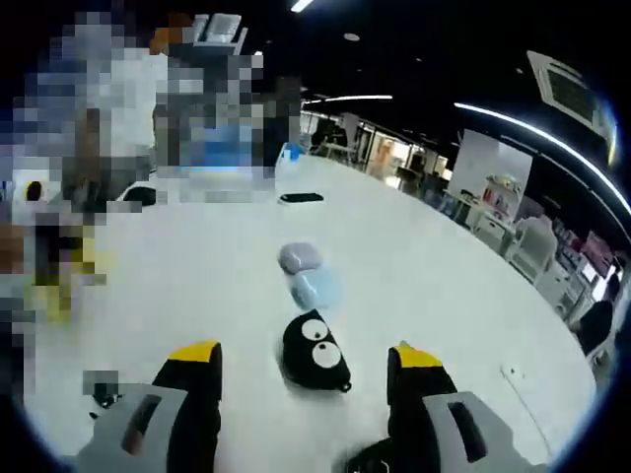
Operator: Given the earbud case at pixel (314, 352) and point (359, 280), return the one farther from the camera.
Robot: Point (359, 280).
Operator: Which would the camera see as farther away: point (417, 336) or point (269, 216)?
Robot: Point (269, 216).
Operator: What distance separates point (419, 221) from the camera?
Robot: 23.2 inches.
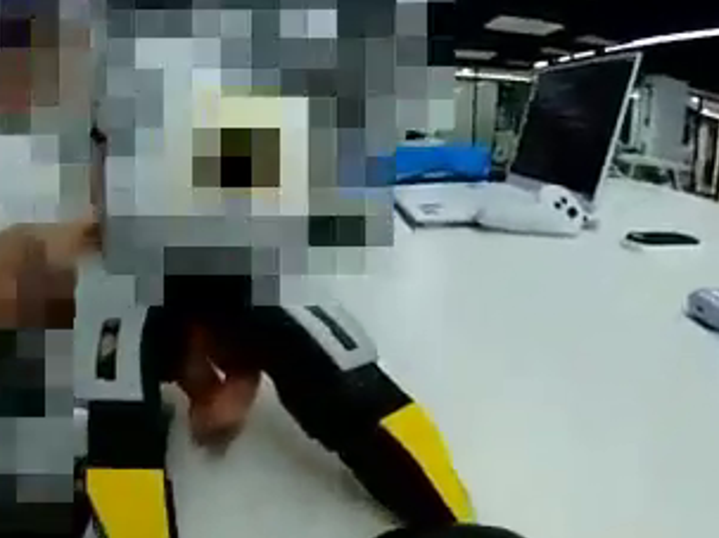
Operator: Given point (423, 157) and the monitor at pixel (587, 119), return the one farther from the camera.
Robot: Point (423, 157).
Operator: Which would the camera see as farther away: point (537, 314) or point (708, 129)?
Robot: Point (708, 129).
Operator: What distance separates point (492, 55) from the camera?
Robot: 225.2 inches.
